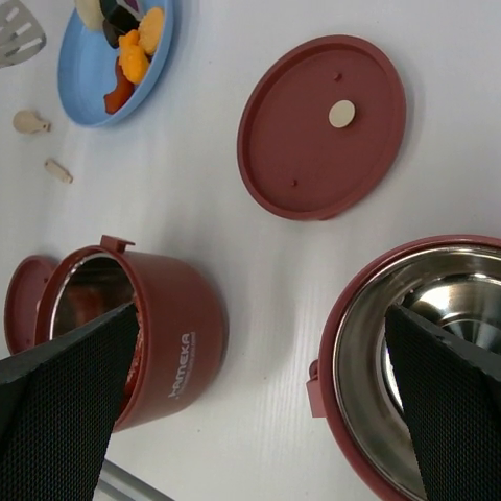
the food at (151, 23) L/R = left
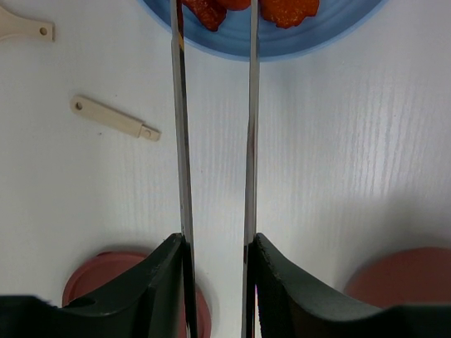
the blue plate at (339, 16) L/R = right
